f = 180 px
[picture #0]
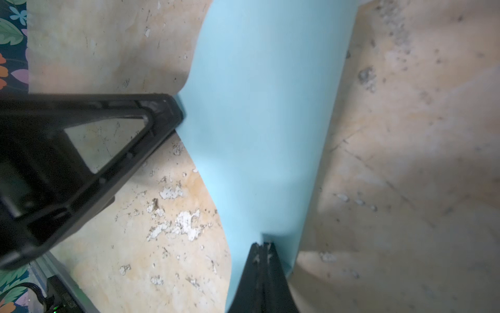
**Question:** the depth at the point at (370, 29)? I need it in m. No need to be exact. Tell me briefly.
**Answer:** It's 0.07 metres away.

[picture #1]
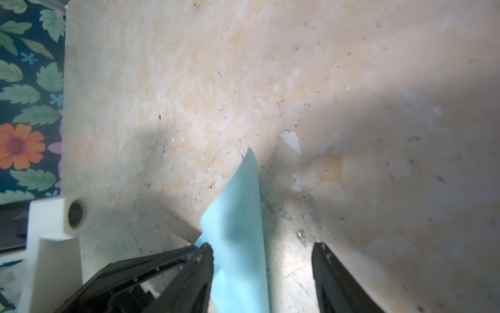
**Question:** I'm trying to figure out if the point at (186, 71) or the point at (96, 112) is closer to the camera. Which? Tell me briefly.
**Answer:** The point at (186, 71) is nearer.

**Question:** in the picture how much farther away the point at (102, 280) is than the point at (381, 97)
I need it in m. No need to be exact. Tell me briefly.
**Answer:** My estimate is 0.03 metres.

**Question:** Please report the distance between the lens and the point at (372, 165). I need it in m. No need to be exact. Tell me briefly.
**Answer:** The depth is 0.10 metres.

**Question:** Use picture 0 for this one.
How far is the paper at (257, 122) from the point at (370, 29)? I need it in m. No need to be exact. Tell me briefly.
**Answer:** Close to 0.06 metres.

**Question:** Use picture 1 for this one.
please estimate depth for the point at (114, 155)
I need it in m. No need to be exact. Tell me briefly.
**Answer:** About 0.30 metres.

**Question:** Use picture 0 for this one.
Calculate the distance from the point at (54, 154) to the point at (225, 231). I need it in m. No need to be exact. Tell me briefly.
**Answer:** That's roughly 0.09 metres.

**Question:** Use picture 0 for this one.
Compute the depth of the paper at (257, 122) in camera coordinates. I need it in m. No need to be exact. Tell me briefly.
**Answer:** About 0.09 metres.

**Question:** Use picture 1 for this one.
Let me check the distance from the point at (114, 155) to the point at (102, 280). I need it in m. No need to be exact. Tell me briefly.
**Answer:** I get 0.23 metres.

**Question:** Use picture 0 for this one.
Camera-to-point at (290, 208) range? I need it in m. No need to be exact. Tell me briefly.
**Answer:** That's 0.09 metres.

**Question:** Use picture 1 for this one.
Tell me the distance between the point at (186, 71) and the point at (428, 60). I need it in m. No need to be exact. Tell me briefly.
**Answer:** I get 0.20 metres.

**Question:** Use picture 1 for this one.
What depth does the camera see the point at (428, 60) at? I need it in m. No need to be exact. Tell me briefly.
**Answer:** Depth: 0.09 metres.

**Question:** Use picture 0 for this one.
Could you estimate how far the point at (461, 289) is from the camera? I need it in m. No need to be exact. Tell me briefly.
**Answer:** Roughly 0.06 metres.

